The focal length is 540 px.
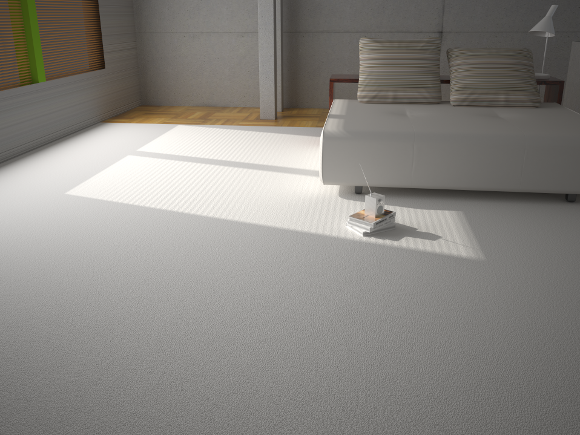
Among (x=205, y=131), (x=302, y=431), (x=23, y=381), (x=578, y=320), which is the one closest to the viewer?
(x=302, y=431)

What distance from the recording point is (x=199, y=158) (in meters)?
5.19

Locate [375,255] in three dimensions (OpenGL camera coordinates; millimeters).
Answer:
(500, -217, -3148)

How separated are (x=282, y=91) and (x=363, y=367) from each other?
592 centimetres

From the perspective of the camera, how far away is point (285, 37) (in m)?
7.55

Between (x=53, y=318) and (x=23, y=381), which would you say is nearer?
(x=23, y=381)

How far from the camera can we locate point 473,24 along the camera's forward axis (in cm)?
716

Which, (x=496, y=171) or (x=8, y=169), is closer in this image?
(x=496, y=171)

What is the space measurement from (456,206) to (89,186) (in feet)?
9.54

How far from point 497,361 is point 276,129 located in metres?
4.68

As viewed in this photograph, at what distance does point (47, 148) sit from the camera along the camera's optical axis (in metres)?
5.61

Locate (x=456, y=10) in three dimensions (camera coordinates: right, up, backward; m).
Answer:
(2.27, 2.82, -7.12)

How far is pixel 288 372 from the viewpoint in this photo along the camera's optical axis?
2149 millimetres

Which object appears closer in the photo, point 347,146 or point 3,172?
point 347,146

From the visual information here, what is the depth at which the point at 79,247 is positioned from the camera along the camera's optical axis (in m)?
3.27

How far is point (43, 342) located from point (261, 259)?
1.21m

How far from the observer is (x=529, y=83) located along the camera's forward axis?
4799 millimetres

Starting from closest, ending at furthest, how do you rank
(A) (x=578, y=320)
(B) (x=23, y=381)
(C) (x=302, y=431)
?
(C) (x=302, y=431)
(B) (x=23, y=381)
(A) (x=578, y=320)

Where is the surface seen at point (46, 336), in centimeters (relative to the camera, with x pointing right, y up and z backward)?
(-107, -52, -239)

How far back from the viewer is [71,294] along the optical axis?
8.94 feet

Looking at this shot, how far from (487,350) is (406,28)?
236 inches

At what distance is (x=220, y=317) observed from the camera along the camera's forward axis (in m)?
2.52

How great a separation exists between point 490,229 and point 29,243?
9.59 feet
